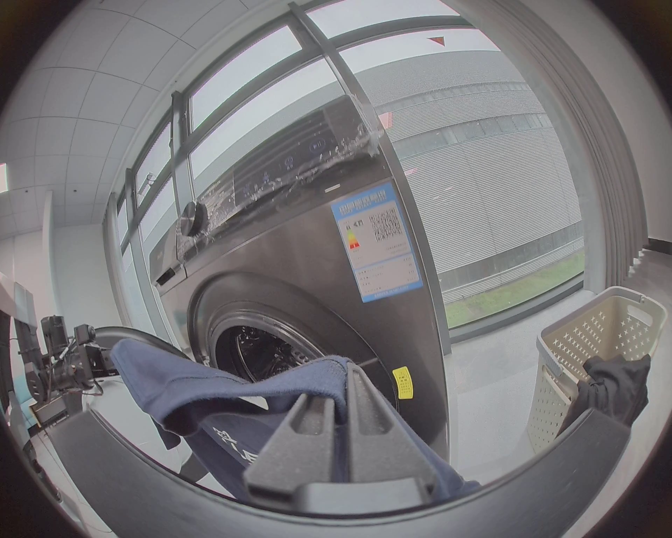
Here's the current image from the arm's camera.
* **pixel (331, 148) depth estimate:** 0.166 meters
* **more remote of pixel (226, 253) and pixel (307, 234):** pixel (226, 253)
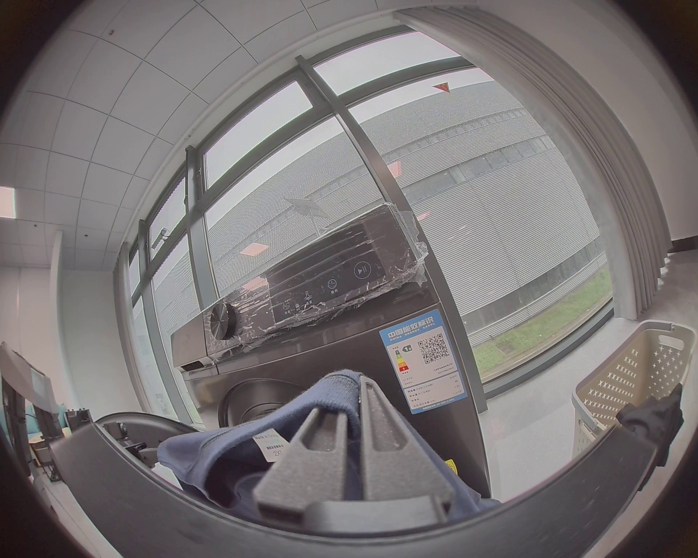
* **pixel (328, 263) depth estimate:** 0.215 meters
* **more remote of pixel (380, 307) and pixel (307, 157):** pixel (307, 157)
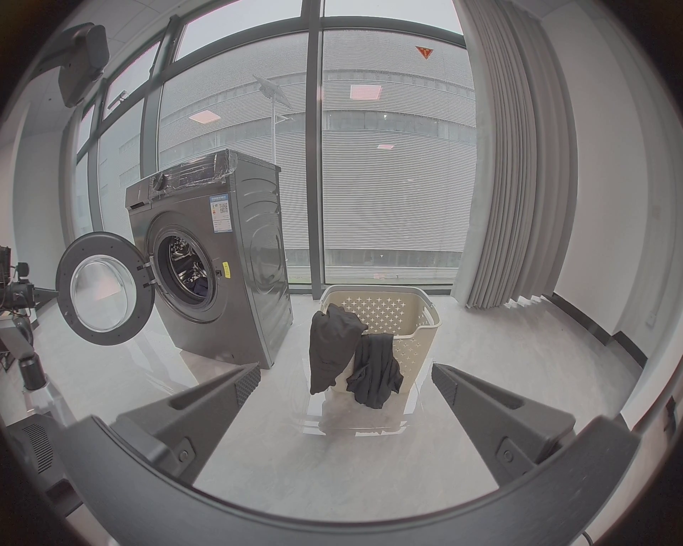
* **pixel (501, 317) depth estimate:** 1.020 meters
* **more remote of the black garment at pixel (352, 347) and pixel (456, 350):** pixel (456, 350)
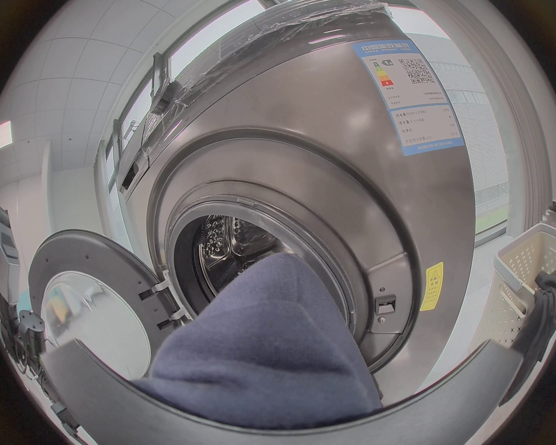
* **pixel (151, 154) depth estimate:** 0.183 meters
